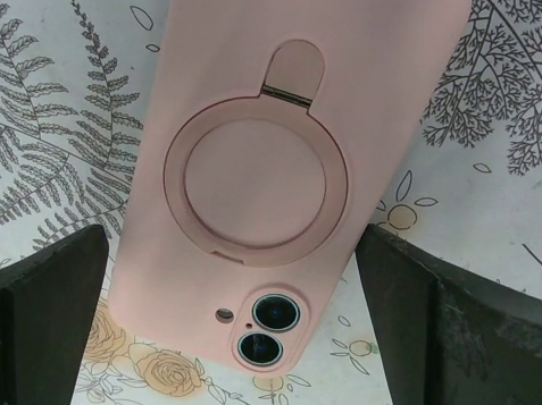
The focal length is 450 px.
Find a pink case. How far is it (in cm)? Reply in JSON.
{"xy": [315, 27], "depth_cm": 11.5}
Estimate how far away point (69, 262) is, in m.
0.120
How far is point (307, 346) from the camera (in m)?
0.175
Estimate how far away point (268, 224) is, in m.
0.140
